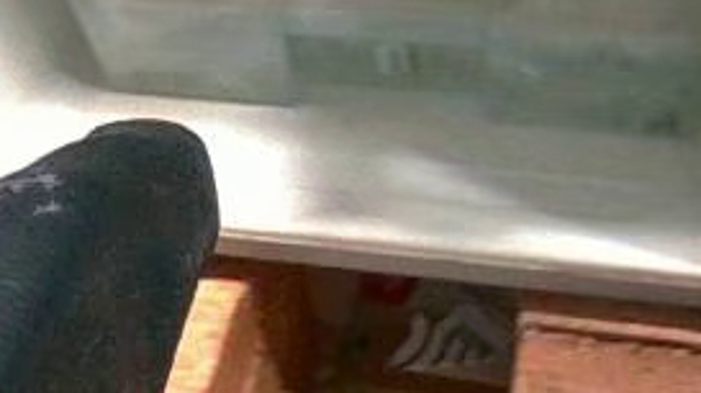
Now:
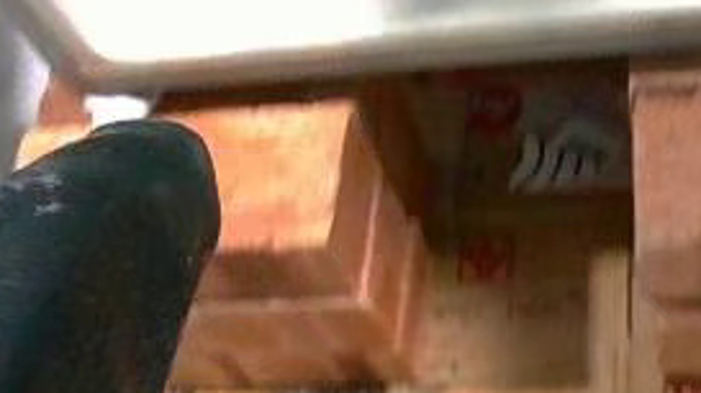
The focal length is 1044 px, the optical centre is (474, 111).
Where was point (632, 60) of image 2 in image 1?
[526, 295]
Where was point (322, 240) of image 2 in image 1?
out of view
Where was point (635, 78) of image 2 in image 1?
[527, 312]
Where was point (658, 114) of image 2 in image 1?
[544, 353]
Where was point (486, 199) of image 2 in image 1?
[365, 372]
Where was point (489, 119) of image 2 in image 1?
[383, 288]
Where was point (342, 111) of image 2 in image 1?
[234, 290]
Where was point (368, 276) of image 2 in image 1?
out of view
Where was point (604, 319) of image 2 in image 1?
out of view
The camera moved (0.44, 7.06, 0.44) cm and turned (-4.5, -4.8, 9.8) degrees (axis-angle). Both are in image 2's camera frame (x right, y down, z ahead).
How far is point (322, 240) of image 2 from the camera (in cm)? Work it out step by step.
In image 1: out of view, so can't triangulate
Depth ≈ 54.3 cm
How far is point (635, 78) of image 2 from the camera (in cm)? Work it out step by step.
In image 1: (527, 312)
Lens distortion: small
With the camera's turn undone = (527, 312) rotated by (4.5, 4.8, -9.8) degrees = (640, 211)
Parallax in y = 211 − 78 = 133 px
Pixels from centre = 211 − 111 = 100 px
Depth = (focal length × move down − pixels from centre × move ahead) / parallax = (1044 × 7.06 − 100 × 0.44) / 133 = (7370.64 − 44) / 133 = 7326.64 / 133 = 55.1 cm
